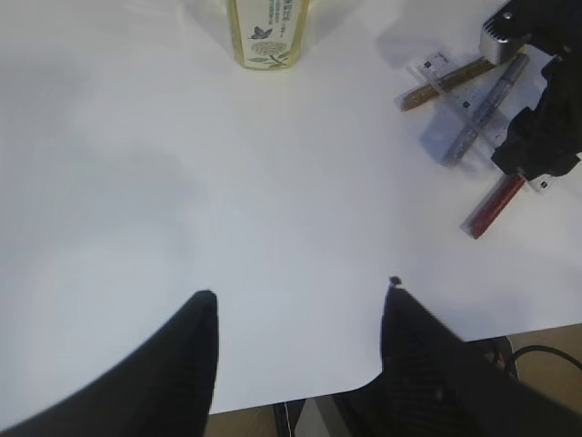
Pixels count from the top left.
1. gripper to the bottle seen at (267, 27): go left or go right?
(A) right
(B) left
B
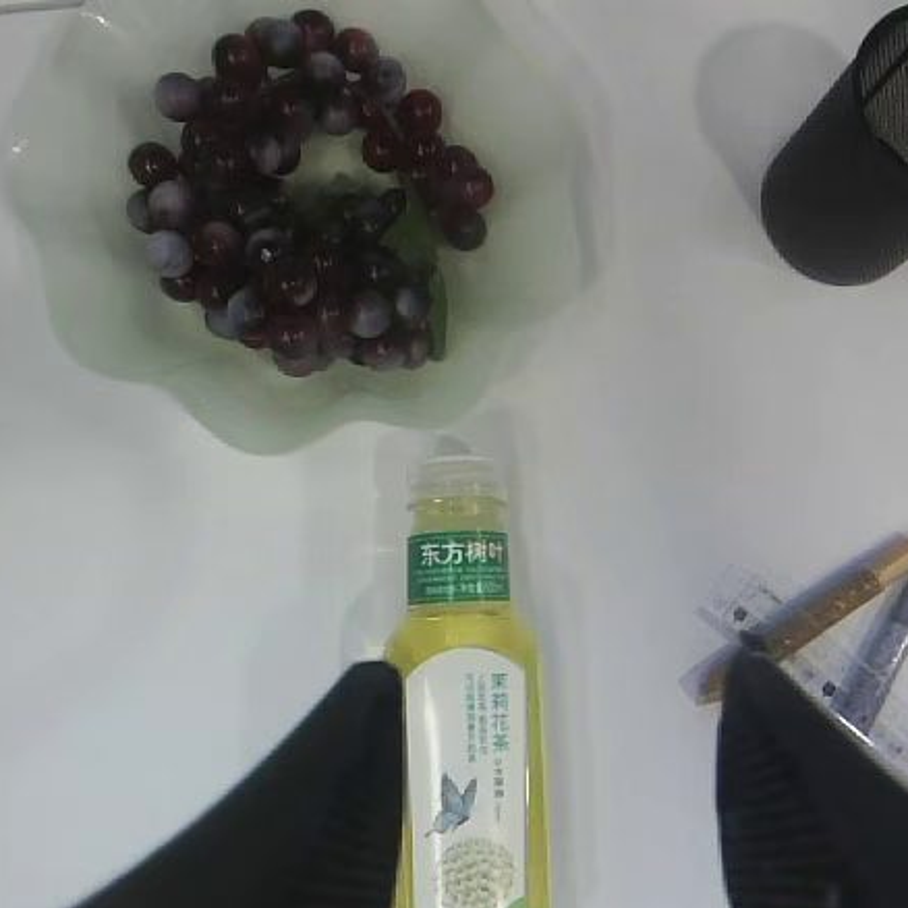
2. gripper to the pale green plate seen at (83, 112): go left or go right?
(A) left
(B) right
A
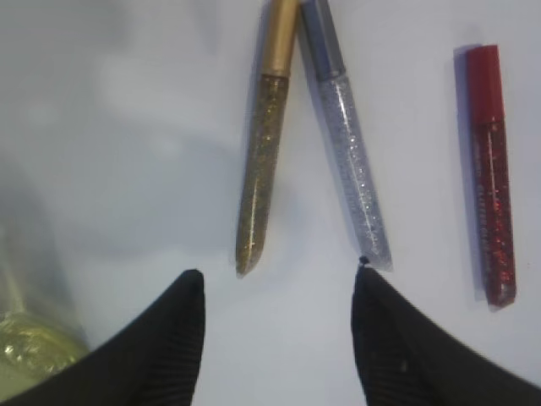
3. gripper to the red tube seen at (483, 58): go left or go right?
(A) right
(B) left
A
